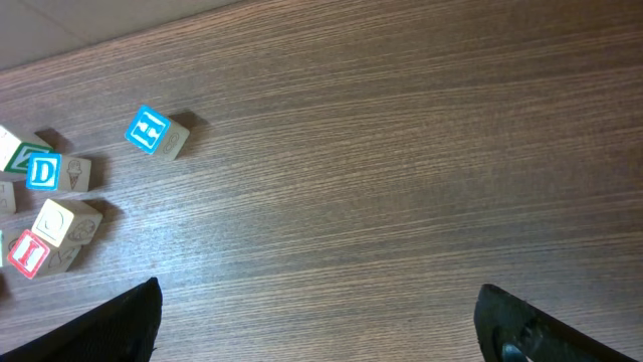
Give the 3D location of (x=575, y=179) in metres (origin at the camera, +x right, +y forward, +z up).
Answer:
(0.187, 0.235, 0.000)

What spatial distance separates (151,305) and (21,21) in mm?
316

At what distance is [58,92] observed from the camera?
0.992ft

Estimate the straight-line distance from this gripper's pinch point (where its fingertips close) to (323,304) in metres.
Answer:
0.17

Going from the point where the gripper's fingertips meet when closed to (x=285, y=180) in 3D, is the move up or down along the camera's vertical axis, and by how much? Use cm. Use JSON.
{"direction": "up", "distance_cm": 3.4}

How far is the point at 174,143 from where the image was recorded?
266 millimetres

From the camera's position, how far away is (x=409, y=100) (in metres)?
0.26

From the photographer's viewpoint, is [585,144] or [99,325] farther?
[585,144]

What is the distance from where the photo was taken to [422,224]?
246mm

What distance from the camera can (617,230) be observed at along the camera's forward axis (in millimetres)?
228

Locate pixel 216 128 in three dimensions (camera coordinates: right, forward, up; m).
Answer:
(-0.087, 0.277, 0.044)

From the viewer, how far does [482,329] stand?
3.57 inches

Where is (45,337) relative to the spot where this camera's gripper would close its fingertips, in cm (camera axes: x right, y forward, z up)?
(-5.2, -3.3, 0.5)

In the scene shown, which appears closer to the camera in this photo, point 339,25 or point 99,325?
point 99,325

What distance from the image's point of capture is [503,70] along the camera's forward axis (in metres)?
0.25

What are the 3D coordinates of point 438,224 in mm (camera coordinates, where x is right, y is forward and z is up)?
(90, 245, -34)

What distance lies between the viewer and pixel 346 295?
249 millimetres

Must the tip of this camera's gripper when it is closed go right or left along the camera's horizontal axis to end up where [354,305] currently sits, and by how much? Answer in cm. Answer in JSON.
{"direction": "right", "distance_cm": 2.7}

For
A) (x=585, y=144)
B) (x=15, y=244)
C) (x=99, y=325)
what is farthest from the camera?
(x=15, y=244)

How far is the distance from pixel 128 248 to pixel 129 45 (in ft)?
0.60

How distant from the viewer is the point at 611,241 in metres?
0.23

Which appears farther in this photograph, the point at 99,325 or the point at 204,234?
the point at 204,234

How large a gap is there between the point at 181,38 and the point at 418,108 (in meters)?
0.22

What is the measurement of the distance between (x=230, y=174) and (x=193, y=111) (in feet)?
0.22

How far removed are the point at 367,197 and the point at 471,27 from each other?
6.22 inches

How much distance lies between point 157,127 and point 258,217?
10.5cm

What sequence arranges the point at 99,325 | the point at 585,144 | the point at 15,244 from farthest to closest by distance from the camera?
1. the point at 15,244
2. the point at 585,144
3. the point at 99,325
